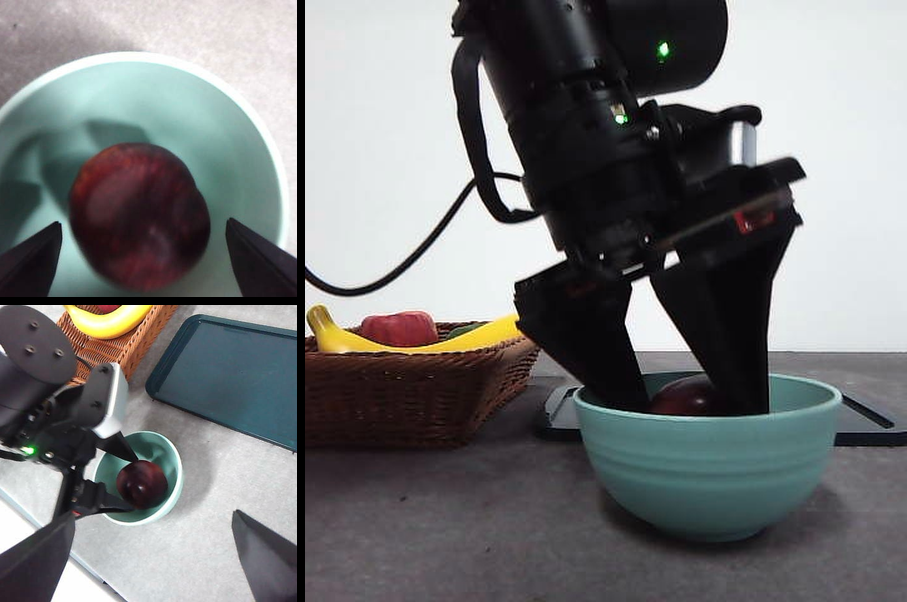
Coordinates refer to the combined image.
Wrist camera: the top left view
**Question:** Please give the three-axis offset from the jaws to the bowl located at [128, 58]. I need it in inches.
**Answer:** 0.3 to the left, 2.6 up, 0.2 forward

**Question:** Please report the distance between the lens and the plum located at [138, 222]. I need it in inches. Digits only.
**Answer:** 4.1

